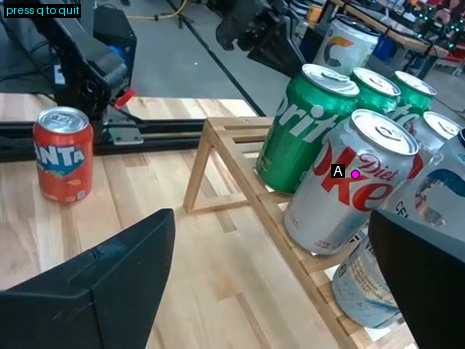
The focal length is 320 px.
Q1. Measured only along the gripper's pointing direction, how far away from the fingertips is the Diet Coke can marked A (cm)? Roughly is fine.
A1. 11

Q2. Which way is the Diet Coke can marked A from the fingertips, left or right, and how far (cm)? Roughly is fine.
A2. right 6

